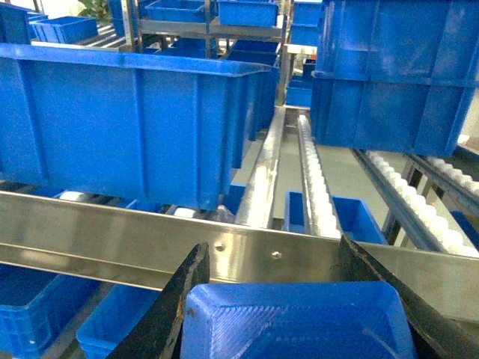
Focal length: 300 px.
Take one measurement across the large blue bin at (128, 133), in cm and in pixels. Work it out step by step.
Actual span ≈ 16.9 cm
Endpoints: (123, 197), (135, 53)
Apparent span = √((135 - 123)² + (197 - 53)²) = 144 px
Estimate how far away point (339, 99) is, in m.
0.702
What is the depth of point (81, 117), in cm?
33.8
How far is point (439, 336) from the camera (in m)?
0.059
